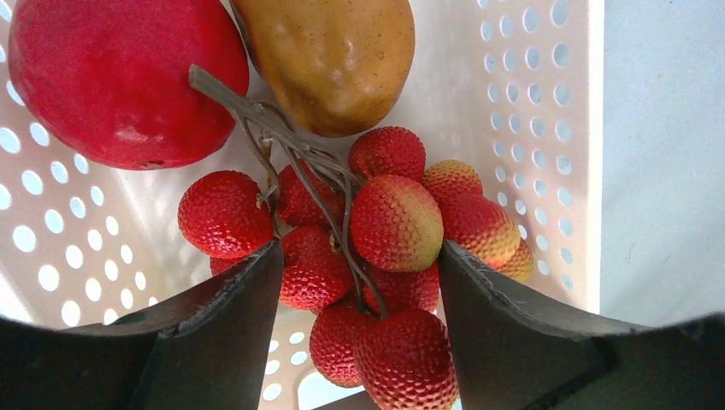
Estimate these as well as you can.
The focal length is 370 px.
gap between jaw tips and the basket at (499, 104) in millimeters? -> Approx. 105 mm.
